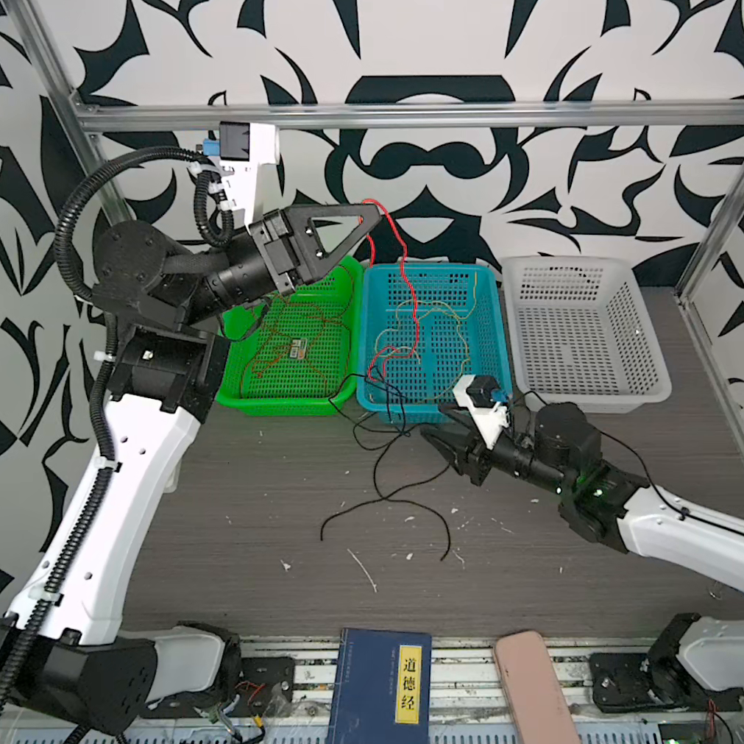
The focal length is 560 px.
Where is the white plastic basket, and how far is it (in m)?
(583, 332), 1.163 m
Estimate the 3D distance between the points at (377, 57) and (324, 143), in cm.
18.4
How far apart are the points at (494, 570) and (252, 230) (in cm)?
65.5
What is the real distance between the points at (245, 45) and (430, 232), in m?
0.483
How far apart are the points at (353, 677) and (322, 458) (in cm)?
34.4
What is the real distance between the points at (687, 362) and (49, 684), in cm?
116.7
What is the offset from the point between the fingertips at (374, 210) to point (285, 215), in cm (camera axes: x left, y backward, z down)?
7.3, 2.5, 1.0
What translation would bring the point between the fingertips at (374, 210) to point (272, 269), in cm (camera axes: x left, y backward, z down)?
8.1, 4.1, 5.8
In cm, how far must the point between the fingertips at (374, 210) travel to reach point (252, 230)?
11.1
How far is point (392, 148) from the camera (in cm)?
102.8
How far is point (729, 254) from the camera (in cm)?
114.9
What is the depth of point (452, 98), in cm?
95.6
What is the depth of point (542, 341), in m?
1.152
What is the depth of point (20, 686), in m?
0.420
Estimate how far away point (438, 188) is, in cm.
109.5
